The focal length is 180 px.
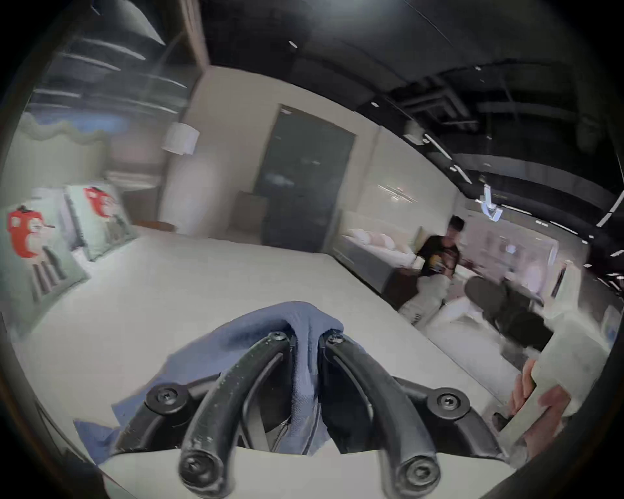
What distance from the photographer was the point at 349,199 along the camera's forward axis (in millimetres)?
3195

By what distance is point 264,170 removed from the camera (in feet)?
8.306

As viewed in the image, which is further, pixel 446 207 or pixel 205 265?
pixel 446 207

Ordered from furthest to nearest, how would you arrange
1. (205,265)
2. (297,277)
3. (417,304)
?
(417,304) → (297,277) → (205,265)

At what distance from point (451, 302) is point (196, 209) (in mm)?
3365

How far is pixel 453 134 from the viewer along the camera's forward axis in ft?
9.229

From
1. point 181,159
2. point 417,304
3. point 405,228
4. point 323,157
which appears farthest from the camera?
point 405,228

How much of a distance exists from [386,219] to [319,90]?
109.46 inches

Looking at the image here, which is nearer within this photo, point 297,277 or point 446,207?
point 297,277

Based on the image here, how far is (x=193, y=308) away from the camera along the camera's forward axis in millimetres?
491

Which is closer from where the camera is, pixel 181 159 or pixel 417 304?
pixel 417 304

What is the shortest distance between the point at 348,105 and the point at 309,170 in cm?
140.8

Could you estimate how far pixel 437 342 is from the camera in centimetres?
147.6

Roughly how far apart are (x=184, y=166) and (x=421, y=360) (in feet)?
10.219

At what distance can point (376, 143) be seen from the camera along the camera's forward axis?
299.6 cm

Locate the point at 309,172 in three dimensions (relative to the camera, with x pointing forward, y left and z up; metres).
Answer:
(2.790, 0.053, 1.219)

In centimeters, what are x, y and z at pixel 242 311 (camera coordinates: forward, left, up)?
(56.8, 23.4, -20.8)

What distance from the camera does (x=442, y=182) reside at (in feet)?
13.184

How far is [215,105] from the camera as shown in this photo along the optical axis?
6.265ft

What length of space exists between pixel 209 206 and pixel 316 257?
1923mm

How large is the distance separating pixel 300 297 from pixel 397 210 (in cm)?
363.5

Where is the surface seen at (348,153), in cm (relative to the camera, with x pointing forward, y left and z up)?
(290.1, -63.1, 166.7)

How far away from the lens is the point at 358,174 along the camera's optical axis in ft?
10.153
